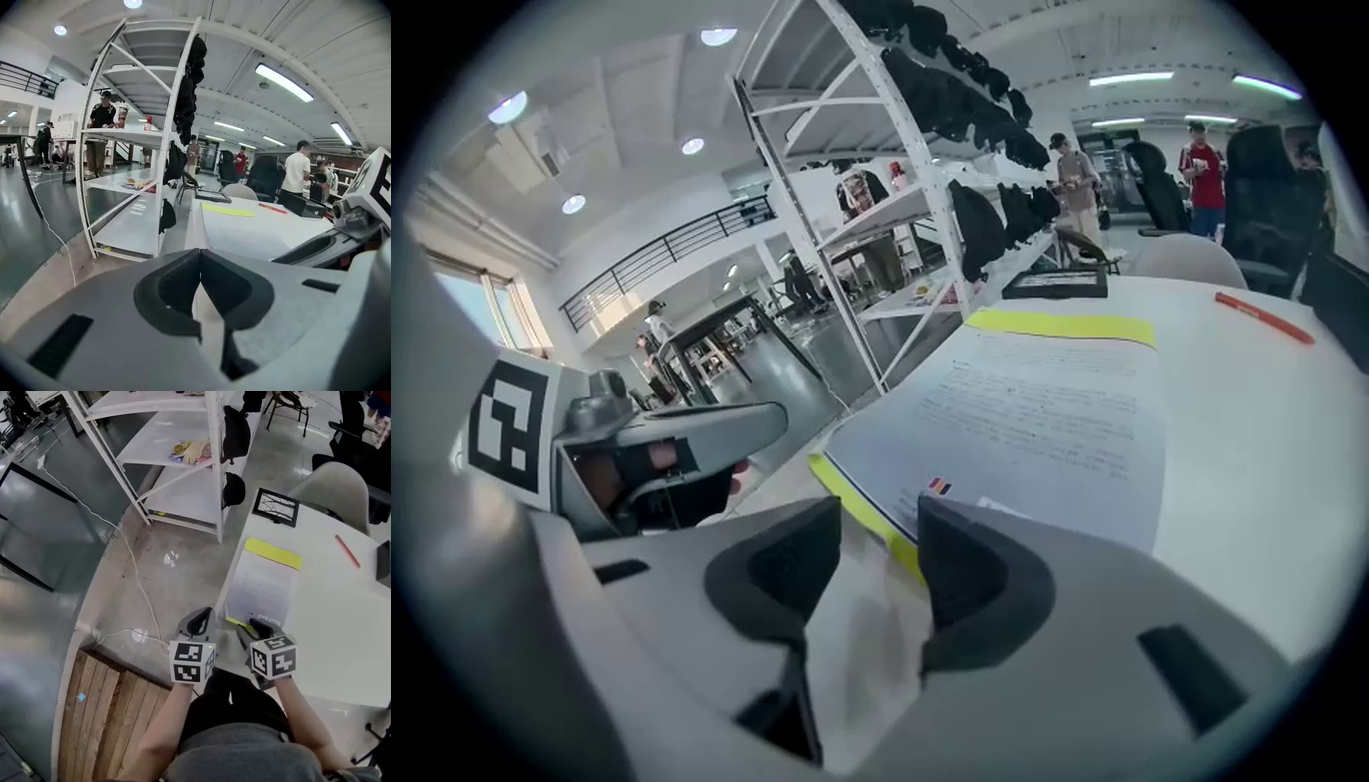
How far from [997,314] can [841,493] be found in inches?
9.84

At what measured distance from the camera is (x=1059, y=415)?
0.120 meters

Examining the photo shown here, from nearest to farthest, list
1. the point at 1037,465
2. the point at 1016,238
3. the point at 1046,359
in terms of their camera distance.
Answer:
the point at 1037,465
the point at 1046,359
the point at 1016,238

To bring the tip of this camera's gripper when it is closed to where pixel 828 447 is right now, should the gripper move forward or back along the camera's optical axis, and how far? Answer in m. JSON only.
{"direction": "forward", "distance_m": 0.076}

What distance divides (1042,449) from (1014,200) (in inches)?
38.74

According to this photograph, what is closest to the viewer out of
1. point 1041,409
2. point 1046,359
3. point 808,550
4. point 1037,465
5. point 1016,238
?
point 808,550

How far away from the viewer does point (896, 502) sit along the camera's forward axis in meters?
0.125

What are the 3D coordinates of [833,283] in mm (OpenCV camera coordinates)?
(-192, -435, 906)

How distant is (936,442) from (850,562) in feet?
0.292

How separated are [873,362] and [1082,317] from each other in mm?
961

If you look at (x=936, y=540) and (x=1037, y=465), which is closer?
(x=936, y=540)

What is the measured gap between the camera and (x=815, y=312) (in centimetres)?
372.0

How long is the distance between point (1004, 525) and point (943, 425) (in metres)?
0.090

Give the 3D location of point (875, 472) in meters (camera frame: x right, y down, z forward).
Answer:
(-0.003, 0.057, 0.147)

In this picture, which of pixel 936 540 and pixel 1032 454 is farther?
pixel 1032 454

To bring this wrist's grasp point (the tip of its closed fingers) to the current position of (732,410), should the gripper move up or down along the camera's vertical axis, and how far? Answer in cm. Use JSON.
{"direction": "up", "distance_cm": 3.9}

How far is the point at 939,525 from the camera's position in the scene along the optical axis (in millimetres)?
83

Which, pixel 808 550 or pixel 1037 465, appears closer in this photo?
pixel 808 550

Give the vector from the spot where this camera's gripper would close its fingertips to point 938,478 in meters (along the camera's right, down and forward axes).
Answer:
(0.041, 0.000, 0.020)

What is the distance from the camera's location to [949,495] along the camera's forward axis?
11.5 cm

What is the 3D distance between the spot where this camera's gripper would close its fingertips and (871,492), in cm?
3.2

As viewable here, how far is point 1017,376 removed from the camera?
162 millimetres

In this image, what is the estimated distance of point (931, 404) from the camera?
17.8 centimetres

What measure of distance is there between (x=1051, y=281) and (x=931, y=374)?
0.269 metres

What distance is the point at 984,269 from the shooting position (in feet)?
1.864

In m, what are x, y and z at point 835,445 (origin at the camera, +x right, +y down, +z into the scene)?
(-0.036, 0.047, 0.182)

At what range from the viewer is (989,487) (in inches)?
4.29
